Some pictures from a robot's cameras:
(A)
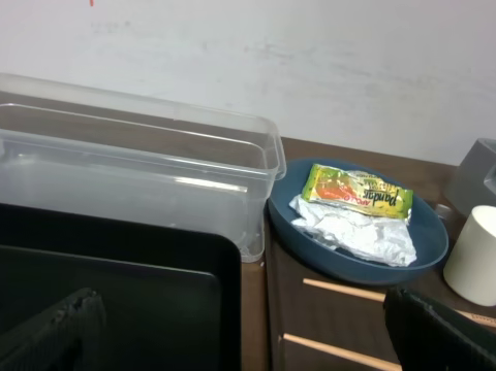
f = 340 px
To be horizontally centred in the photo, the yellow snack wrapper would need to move left.
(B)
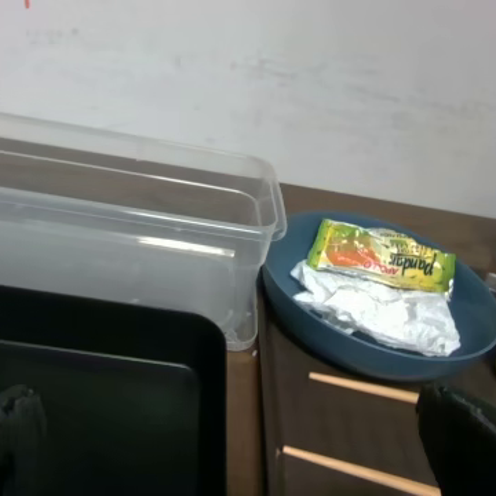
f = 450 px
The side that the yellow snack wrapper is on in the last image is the right.
